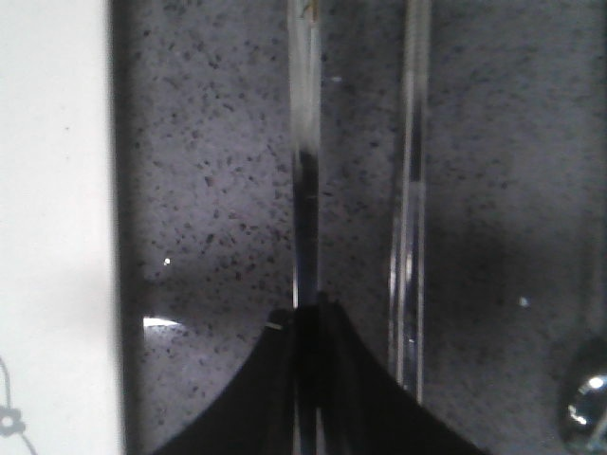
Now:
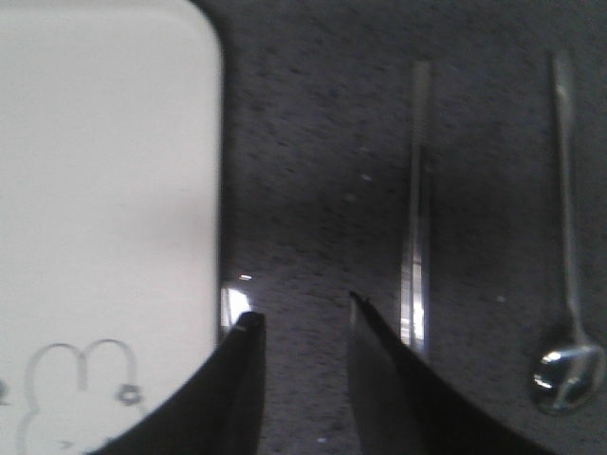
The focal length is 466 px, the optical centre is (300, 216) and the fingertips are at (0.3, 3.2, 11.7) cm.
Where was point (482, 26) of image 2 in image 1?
out of view
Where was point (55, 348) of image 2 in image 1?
out of view
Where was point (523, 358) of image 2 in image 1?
[551, 383]
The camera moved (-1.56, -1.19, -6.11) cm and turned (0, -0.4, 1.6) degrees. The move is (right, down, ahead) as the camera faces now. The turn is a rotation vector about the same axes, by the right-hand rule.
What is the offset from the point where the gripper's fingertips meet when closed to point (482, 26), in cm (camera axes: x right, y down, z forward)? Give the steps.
Match in image 1: out of view, so can't triangulate
Depth by eye ≈ 22.2 cm
Right of the camera = (x - centre x) · depth / focal length = (482 - 300) · 22.2 / 466 = 8.7 cm
Down from the camera = (y - centre y) · depth / focal length = (26 - 216) · 22.2 / 466 = -9.1 cm
Offset = (right, down, depth) - fingertips = (8.7, -9.1, 22.2) - (0.3, 3.2, 11.7) = (8.4, -12.3, 10.5) cm
Between the fingers? no
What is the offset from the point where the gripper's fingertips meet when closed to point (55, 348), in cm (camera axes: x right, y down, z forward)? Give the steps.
Match in image 1: out of view, so can't triangulate
Depth by eye ≈ 21.5 cm
Right of the camera = (x - centre x) · depth / focal length = (55 - 300) · 21.5 / 466 = -11.3 cm
Down from the camera = (y - centre y) · depth / focal length = (348 - 216) · 21.5 / 466 = 6.1 cm
Offset = (right, down, depth) - fingertips = (-11.3, 6.1, 21.5) - (0.3, 3.2, 11.7) = (-11.6, 2.9, 9.8) cm
Between the fingers? no
